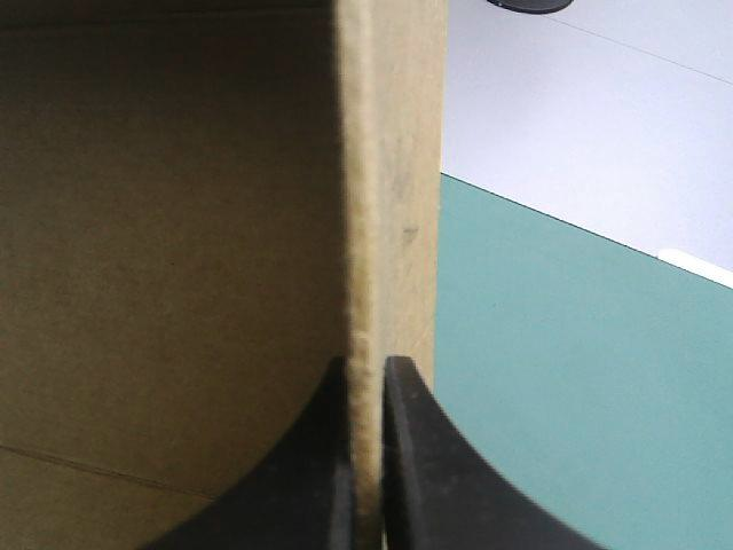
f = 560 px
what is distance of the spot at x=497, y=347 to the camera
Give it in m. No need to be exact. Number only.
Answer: 0.56
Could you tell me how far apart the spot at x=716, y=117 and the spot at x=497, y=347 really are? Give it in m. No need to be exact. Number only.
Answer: 1.89
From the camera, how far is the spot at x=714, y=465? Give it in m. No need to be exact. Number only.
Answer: 0.53
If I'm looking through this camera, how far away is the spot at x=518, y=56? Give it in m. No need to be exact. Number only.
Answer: 2.05
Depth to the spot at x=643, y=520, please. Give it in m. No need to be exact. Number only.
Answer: 0.49
